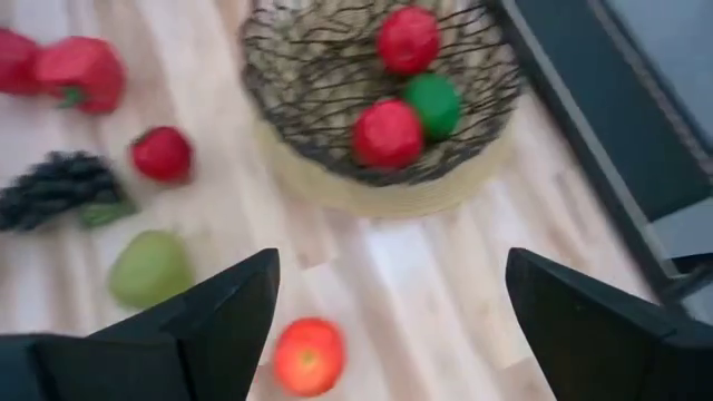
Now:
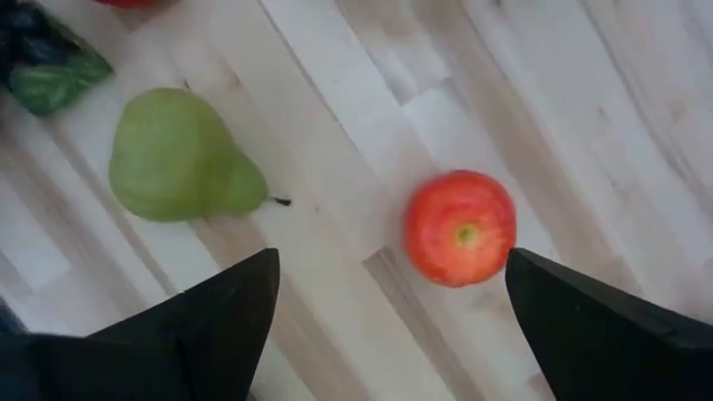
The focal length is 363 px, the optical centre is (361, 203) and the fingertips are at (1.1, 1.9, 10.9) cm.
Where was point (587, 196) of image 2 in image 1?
[418, 360]
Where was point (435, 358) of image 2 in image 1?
out of view
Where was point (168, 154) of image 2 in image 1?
[149, 268]
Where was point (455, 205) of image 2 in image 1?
[306, 337]
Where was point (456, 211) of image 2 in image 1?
[306, 342]
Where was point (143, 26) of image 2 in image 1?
[165, 192]
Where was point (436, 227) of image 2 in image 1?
[292, 350]
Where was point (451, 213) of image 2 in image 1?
[303, 342]
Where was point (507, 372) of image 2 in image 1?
out of view
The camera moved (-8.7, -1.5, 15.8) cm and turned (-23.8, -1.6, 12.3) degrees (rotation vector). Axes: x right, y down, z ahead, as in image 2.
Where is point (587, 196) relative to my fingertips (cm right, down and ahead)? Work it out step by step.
Same point in image 1: (418, 360)
Lens distortion: small
Corrected for the turn = (418, 360) rotated by (23.8, 1.6, -12.3) degrees = (438, 187)
Disparity in x = 438 - 587 = -149 px
Pixels from centre = 438 - 361 = 77 px
Depth = (focal length · move right - pixels from centre · move ahead) / disparity = (363 · (-8.7) - 77 · 15.8) / (-149) = (-3158.1 - 1216.6) / (-149) = -4374.7 / (-149) = 29.4 cm
Right of the camera ≈ 18.5 cm
Down from the camera ≈ -0.5 cm
Offset = (right, down, depth) - fingertips = (18.5, -0.5, 29.4) - (1.1, 1.9, 10.9) = (17.4, -2.4, 18.5) cm
Is that point where the fingertips would close? no
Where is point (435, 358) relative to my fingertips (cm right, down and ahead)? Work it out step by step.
Same point in image 1: out of view, so can't triangulate
Depth by eye ≈ 29.2 cm
Right of the camera = (x - centre x) · depth / focal length = (435 - 361) · 29.2 / 363 = 6.0 cm
Down from the camera = (y - centre y) · depth / focal length = (358 - 203) · 29.2 / 363 = 12.5 cm
Offset = (right, down, depth) - fingertips = (6.0, 12.5, 29.2) - (1.1, 1.9, 10.9) = (4.9, 10.6, 18.3) cm
Is that point where the fingertips would close? no
